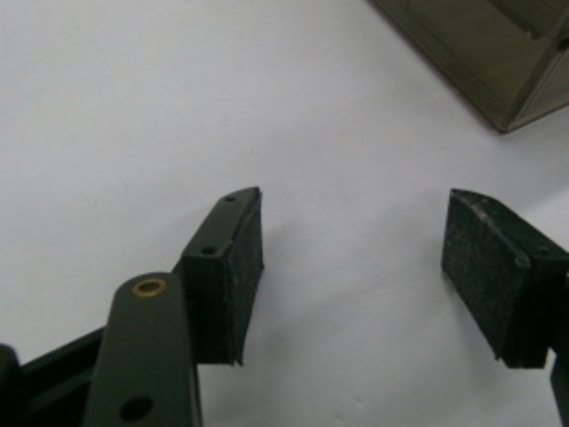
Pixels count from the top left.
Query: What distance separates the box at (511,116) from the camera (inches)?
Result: about 4.4 inches
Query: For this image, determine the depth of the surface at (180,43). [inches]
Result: about 6.3 inches
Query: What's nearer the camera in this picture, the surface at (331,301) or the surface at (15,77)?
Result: the surface at (331,301)
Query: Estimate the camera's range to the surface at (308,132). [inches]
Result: about 5.2 inches
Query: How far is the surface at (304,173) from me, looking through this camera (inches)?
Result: about 4.9 inches
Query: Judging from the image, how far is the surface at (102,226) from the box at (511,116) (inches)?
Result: about 5.1 inches
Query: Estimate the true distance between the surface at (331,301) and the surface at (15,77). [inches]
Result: about 5.8 inches
